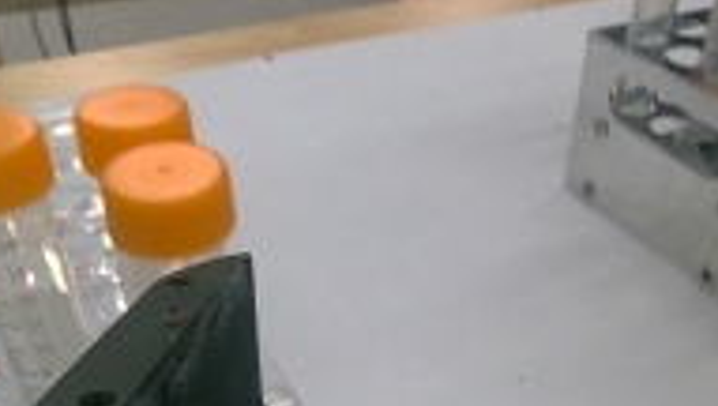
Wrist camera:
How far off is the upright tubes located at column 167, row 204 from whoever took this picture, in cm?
13 cm or so.
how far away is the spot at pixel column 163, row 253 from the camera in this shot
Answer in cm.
About 14 cm.
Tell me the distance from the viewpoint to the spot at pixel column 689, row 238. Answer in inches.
Looks like 12 in.
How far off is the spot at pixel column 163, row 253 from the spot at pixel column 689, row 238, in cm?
Around 23 cm.
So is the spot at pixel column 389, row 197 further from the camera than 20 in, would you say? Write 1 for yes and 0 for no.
0
